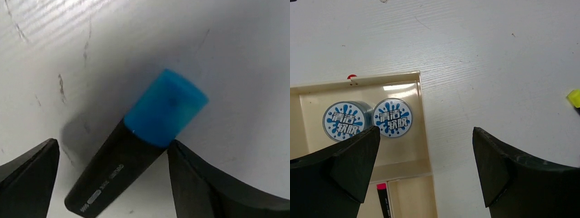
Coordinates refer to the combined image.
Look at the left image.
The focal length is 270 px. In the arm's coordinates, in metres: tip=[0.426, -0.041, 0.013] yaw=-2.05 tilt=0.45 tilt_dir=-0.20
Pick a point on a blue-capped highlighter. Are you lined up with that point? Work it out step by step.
Blue-capped highlighter: at (132, 154)
Going straight down, the gripper lands at: (113, 146)
Gap right in the picture ≈ 0.011 m
Gap up in the picture ≈ 0.002 m
Picture right, in the arm's axes = (cos(yaw), sin(yaw)) = (cos(-2.05), sin(-2.05)) = (-0.461, -0.887)
Picture up, in the arm's axes = (-sin(yaw), cos(yaw)) = (0.887, -0.461)
Move = gap right * picture right + gap up * picture up = 0.011 * (-0.461, -0.887) + 0.002 * (0.887, -0.461) = (-0.003, -0.011) m
New position = tip + move = (0.426, -0.041) + (-0.003, -0.011) = (0.423, -0.052) m
Distance to move = sqrt((-0.003)^2 + (-0.011)^2) = 0.011 m
Lined up (within 0.02 m)? 0.011 < 0.02, so yes
